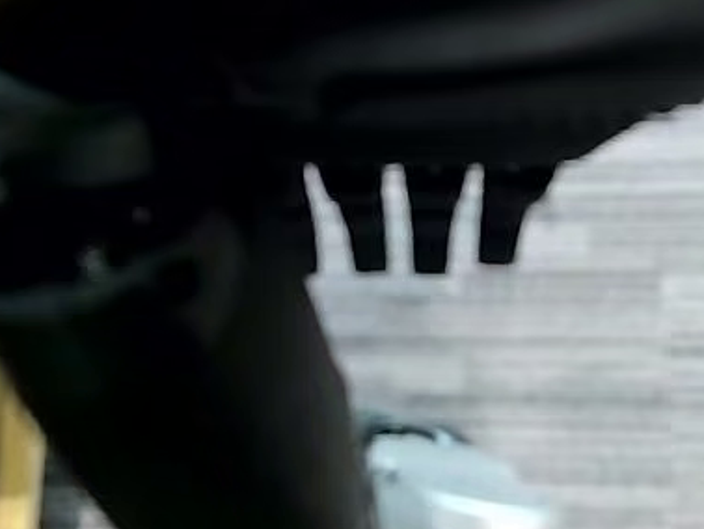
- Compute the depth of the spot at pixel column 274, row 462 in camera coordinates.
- 7.5 cm
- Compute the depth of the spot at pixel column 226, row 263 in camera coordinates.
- 6.6 cm
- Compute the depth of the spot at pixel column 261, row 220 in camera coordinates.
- 6.9 cm
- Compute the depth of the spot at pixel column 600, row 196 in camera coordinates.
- 55.5 cm
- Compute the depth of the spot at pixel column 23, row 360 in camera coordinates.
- 6.4 cm
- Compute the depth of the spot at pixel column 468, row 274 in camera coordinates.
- 57.1 cm
